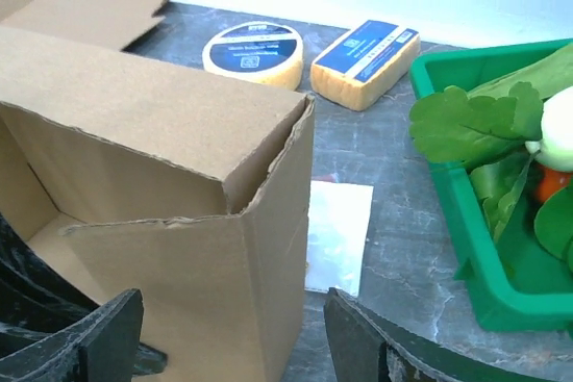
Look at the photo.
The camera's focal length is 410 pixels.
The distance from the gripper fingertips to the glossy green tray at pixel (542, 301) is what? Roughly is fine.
roughly 18 centimetres

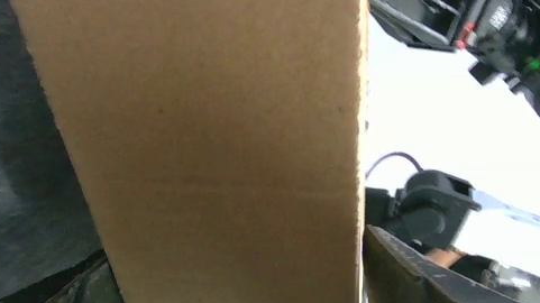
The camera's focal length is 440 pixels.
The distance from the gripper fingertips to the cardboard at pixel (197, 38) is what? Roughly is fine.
roughly 9 centimetres

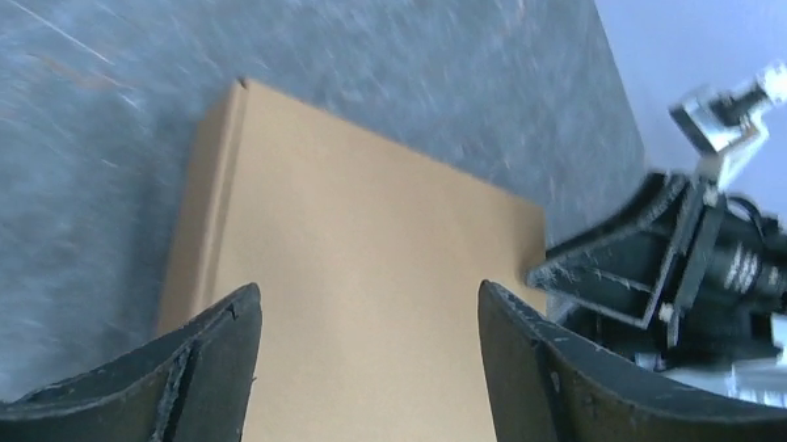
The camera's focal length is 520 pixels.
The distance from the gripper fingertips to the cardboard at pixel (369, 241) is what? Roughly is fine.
roughly 14 centimetres

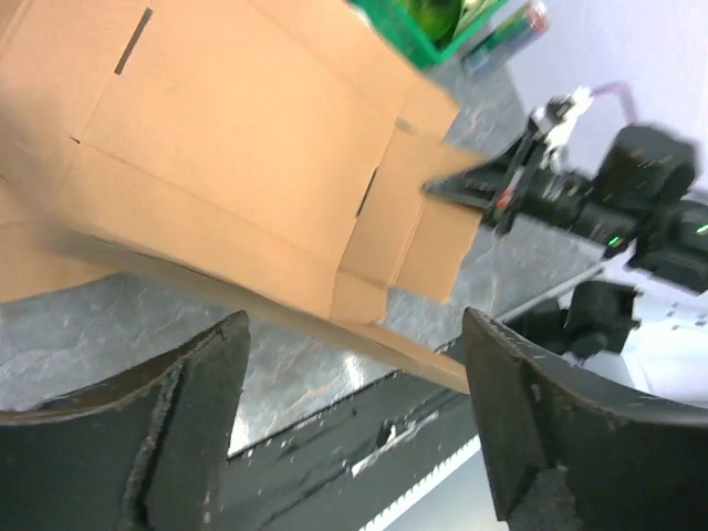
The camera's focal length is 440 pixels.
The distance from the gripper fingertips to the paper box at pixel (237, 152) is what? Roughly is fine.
roughly 31 centimetres

